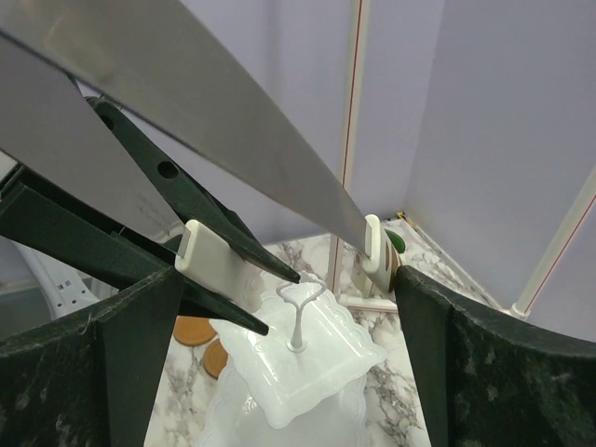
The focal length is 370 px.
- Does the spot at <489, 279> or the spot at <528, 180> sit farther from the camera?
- The spot at <489, 279>.
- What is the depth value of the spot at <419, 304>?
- 0.121 m.
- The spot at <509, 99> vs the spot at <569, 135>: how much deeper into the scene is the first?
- 0.089 m.
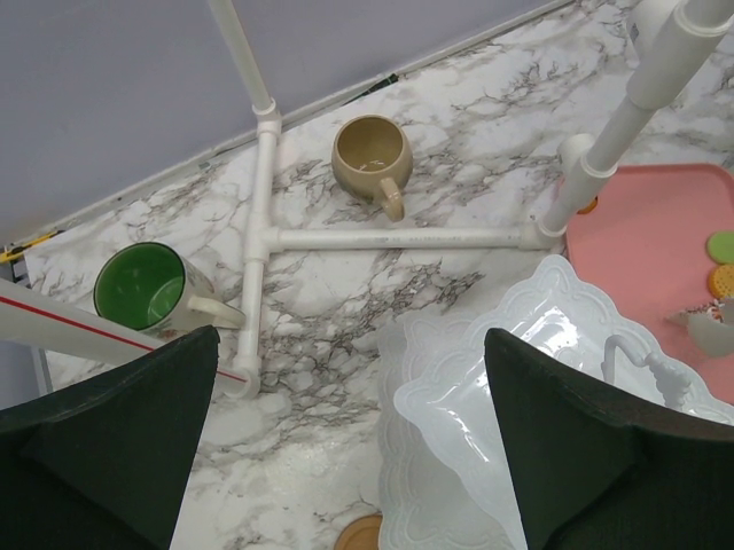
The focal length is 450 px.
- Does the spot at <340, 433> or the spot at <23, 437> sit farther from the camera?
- The spot at <340, 433>.
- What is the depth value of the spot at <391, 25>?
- 0.625 m.
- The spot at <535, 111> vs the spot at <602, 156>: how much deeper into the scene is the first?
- 0.251 m.
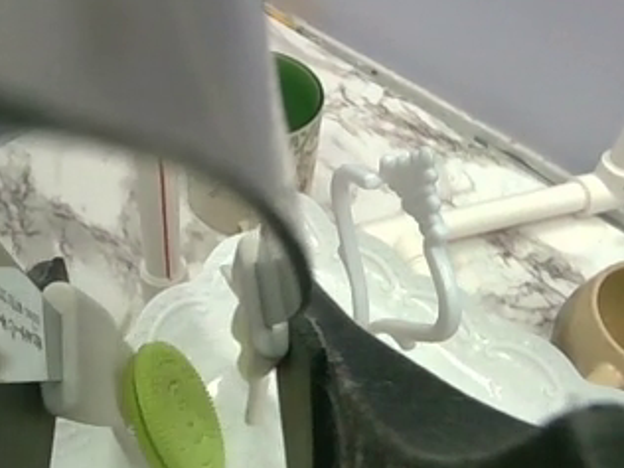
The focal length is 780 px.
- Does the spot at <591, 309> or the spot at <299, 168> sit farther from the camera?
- The spot at <299, 168>.
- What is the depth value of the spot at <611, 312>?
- 0.543 m.
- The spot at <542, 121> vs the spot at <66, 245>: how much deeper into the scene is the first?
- 0.106 m.
